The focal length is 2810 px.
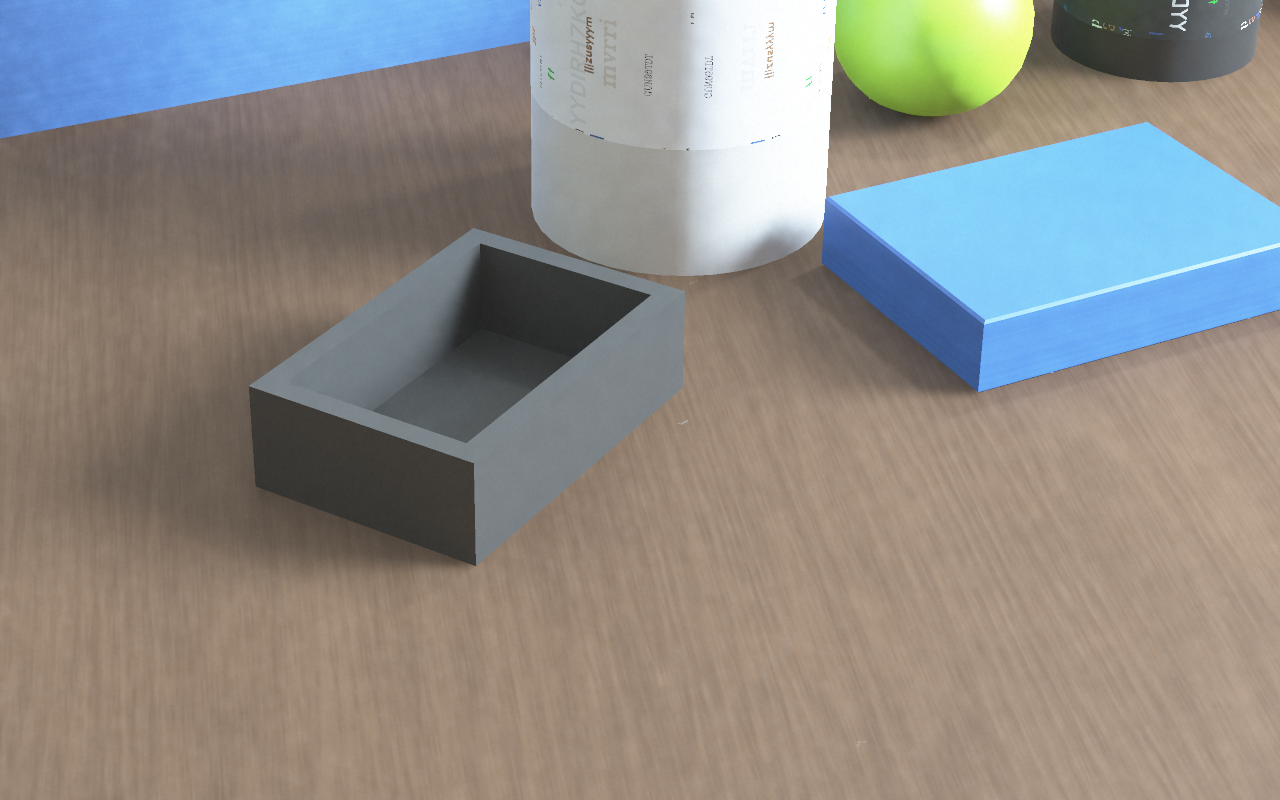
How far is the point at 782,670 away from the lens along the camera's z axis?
64.5 centimetres

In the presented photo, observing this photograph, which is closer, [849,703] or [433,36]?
[849,703]

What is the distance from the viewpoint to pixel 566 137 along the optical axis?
2.623 ft

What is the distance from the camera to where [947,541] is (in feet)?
2.267

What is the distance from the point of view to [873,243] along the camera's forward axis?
782 mm

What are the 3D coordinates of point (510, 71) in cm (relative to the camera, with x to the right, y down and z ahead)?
(-4.3, -10.8, 92.5)

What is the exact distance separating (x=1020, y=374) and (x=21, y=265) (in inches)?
11.27

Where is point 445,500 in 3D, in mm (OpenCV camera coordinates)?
(-47, 24, 674)

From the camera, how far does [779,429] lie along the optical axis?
0.735m

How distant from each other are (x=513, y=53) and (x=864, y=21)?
0.427ft

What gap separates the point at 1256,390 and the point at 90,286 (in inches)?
12.81

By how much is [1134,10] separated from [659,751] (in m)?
0.392

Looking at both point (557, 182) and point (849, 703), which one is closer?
point (849, 703)

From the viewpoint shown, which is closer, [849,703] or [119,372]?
[849,703]

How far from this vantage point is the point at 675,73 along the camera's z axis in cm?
77.3

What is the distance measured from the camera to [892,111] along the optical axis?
0.902 metres

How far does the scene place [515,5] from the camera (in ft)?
3.073
